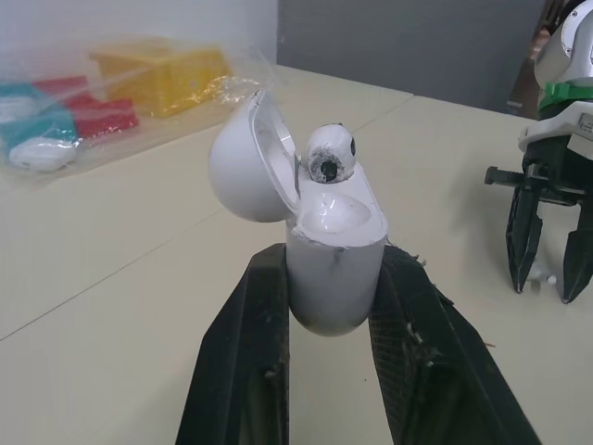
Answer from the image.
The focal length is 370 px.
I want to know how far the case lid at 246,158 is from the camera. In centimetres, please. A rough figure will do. 7
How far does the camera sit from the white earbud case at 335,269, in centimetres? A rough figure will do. 7
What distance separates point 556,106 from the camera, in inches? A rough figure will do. 9
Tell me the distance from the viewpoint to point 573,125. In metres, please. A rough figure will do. 0.20
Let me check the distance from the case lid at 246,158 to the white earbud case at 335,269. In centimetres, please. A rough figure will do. 3
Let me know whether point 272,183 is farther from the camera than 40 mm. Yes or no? yes
